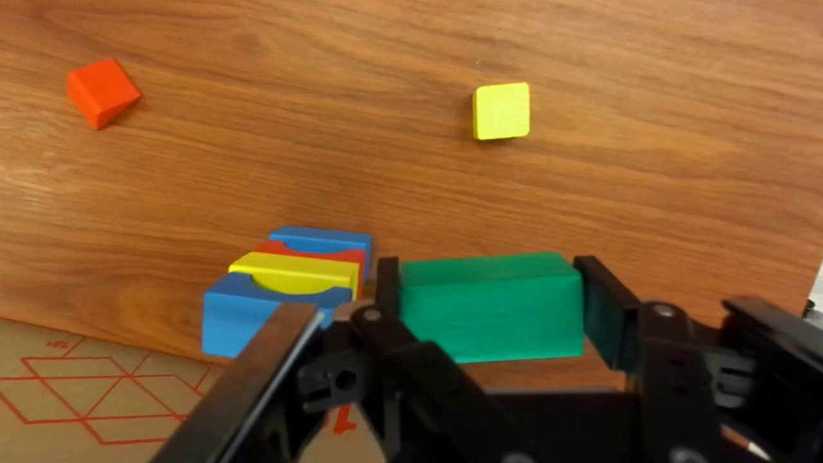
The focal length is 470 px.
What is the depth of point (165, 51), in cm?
30.0
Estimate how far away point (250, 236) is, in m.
0.322
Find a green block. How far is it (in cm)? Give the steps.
Position in the image: (492, 306)
Opposite edges: (488, 257), (495, 360)
Size in the image = sqrt((495 - 488)**2 + (360 - 257)**2) = 103 px
Real size ~ 3.8 cm
Distance = focal length * real size / size in the image = 470 * 3.8 / 103 = 17.3 cm
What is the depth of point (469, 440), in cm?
7.2
